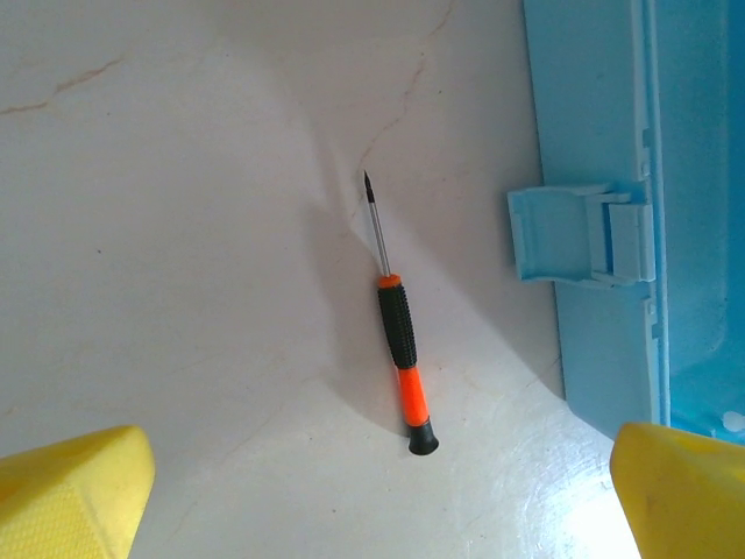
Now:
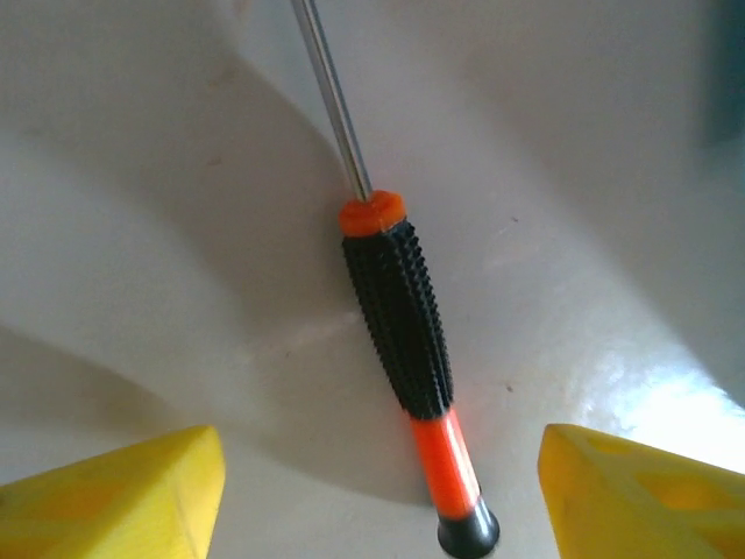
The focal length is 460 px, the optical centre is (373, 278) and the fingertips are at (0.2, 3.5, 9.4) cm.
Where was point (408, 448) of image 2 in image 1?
[394, 394]
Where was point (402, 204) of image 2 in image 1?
[400, 278]
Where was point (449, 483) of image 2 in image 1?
[415, 404]
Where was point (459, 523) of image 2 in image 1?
[418, 428]
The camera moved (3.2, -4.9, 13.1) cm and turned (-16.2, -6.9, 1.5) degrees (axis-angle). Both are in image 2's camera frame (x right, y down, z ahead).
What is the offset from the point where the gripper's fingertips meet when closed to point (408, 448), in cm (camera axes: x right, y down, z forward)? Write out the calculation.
Same point in image 1: (394, 394)
Lens distortion: small
Without the rotation = (394, 394) rotated by (16.2, 6.9, -1.5) degrees = (450, 261)
Parallax in y = 261 - 448 = -187 px
Pixels from centre = 261 - 278 = -17 px
Depth = (focal length * move down - pixels from centre * move ahead) / parallax = (460 * (-4.9) - (-17) * 13.1) / (-187) = (-2254 - (-222.7)) / (-187) = -2031.3 / (-187) = 10.9 cm
Right of the camera = (x - centre x) * depth / focal length = (408 - 373) * 10.9 / 460 = 0.8 cm
Down from the camera = (y - centre y) * depth / focal length = (448 - 278) * 10.9 / 460 = 4.0 cm
Offset = (right, down, depth) - fingertips = (0.8, 4.0, 10.9) - (0.2, 3.5, 9.4) = (0.6, 0.5, 1.5) cm
If I closed now, would that point be between the fingertips? maybe
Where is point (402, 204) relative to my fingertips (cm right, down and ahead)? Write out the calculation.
Same point in image 1: (400, 278)
Lens distortion: small
Without the rotation = (400, 278) rotated by (16.2, 6.9, -1.5) degrees = (457, 142)
Parallax in y = 142 - 204 = -62 px
Pixels from centre = 142 - 278 = -136 px
Depth = (focal length * move down - pixels from centre * move ahead) / parallax = (460 * (-4.9) - (-136) * 13.1) / (-62) = (-2254 - (-1781.6)) / (-62) = -472.4 / (-62) = 7.6 cm
Right of the camera = (x - centre x) * depth / focal length = (402 - 373) * 7.6 / 460 = 0.5 cm
Down from the camera = (y - centre y) * depth / focal length = (204 - 278) * 7.6 / 460 = -1.2 cm
Offset = (right, down, depth) - fingertips = (0.5, -1.2, 7.6) - (0.2, 3.5, 9.4) = (0.3, -4.7, -1.8) cm
If I closed now, would that point be between the fingertips? no
